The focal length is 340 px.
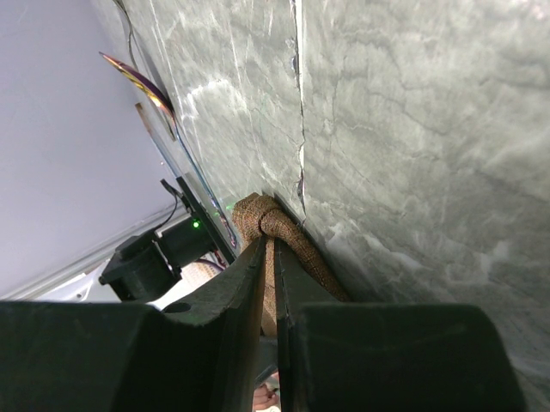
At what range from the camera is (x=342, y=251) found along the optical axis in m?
0.11

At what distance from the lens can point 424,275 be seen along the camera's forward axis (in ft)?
0.24

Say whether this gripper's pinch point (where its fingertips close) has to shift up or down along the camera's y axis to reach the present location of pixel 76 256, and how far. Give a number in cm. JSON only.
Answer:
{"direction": "down", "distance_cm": 10.2}

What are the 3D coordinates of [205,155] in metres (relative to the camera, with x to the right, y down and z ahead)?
(-0.055, -0.035, 0.245)

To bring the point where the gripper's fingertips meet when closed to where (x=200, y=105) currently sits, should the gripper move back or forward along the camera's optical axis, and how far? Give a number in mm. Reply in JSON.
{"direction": "forward", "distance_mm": 30}

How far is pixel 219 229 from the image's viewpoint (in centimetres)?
46.1

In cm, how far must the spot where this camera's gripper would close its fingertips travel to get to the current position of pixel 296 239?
2.3

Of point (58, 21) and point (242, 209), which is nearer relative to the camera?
point (242, 209)

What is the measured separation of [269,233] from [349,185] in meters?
0.07

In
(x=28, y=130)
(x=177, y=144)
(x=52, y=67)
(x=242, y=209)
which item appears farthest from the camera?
(x=28, y=130)

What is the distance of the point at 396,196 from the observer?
0.225 feet

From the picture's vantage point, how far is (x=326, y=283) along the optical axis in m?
0.09

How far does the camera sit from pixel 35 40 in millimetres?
472

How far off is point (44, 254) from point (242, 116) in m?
0.78

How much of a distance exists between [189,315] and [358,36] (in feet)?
0.20

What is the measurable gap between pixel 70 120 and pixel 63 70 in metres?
0.09

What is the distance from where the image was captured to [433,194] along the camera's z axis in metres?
0.06

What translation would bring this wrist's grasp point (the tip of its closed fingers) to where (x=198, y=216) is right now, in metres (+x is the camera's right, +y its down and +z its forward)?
(-0.117, 0.000, 0.351)

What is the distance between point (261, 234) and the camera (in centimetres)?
14.8

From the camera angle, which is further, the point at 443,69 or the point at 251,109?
the point at 251,109

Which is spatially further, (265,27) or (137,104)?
(137,104)

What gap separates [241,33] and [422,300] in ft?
0.28

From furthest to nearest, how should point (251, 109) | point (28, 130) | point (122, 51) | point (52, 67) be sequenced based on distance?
point (28, 130)
point (52, 67)
point (122, 51)
point (251, 109)

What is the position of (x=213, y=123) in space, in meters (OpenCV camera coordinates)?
(-0.035, -0.042, 0.176)

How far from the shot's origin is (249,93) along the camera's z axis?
0.11m

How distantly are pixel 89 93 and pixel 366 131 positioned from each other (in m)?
0.62

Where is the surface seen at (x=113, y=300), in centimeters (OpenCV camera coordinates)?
(-22.6, 13.0, 44.9)
